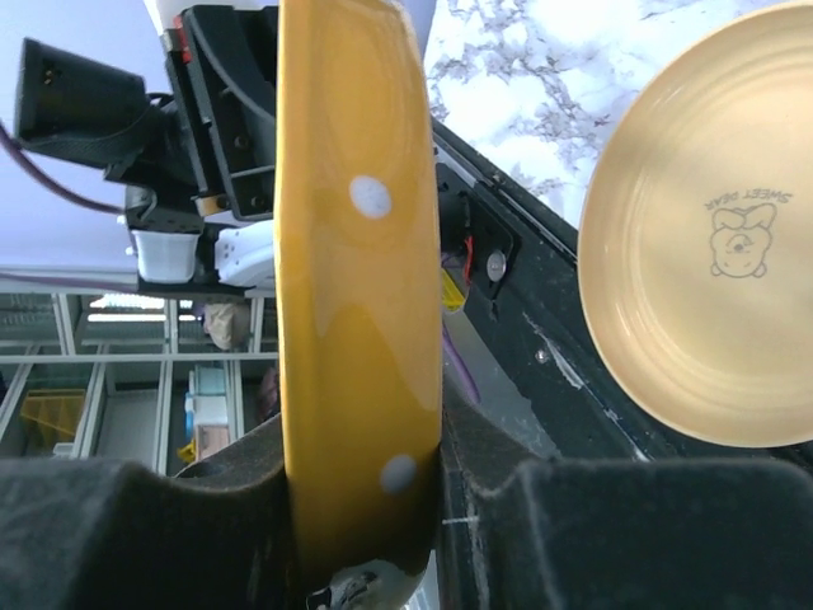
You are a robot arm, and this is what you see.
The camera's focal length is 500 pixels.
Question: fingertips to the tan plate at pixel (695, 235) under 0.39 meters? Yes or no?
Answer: Yes

